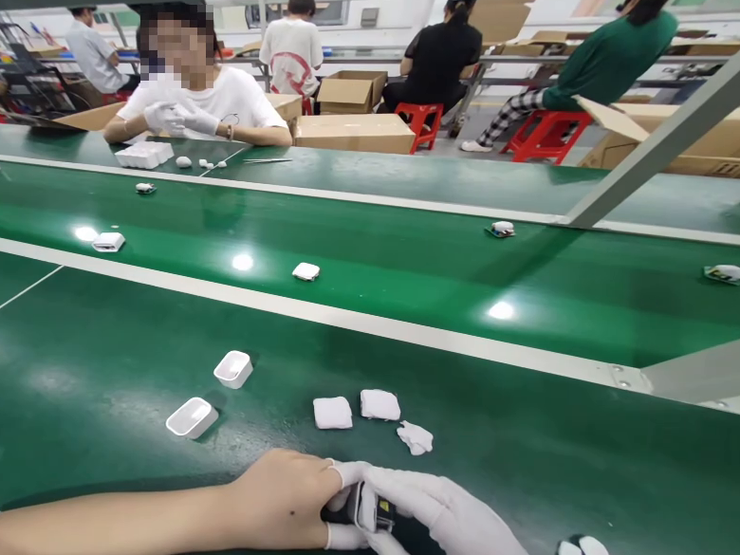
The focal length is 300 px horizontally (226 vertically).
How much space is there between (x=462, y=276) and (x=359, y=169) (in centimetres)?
51.6

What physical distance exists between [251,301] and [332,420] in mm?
238

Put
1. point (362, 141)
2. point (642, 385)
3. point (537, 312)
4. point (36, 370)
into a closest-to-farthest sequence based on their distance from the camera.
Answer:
point (36, 370), point (642, 385), point (537, 312), point (362, 141)

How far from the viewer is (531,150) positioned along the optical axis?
2784 millimetres

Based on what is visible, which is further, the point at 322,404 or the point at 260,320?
the point at 260,320

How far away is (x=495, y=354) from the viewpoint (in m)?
0.446

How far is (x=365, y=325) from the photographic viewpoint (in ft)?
1.421

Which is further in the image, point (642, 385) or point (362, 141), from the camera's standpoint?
point (362, 141)

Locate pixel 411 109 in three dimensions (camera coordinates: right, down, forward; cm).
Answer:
(26.2, -167.2, 259.0)

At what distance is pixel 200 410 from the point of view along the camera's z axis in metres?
0.254

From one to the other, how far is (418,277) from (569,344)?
22.3 centimetres

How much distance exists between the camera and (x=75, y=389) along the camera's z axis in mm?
268

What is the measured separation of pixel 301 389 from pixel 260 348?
87 millimetres

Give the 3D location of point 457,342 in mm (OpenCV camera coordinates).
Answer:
(109, 115, 446)

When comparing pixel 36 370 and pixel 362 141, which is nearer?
pixel 36 370

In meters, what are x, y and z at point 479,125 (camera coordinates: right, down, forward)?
(1.188, -2.371, 4.326)

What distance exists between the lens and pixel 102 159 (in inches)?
31.12

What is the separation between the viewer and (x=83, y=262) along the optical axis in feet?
1.367

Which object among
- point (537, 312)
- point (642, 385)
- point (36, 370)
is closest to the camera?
point (36, 370)

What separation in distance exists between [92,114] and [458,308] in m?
1.946

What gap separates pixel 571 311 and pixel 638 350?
9.1 cm

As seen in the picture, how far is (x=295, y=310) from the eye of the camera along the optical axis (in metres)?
0.432

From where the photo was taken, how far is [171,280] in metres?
0.433
